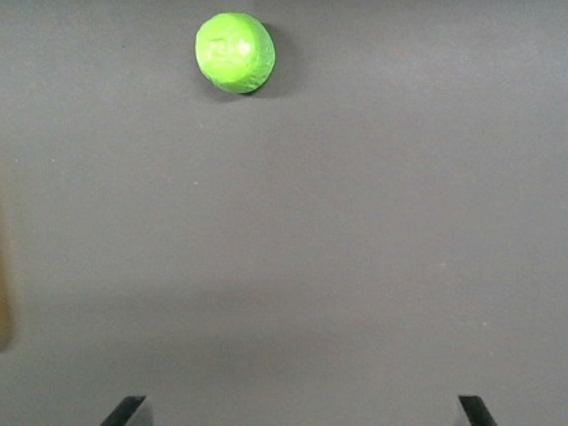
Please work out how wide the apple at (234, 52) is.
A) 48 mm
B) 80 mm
B
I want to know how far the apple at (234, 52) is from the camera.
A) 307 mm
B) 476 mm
B
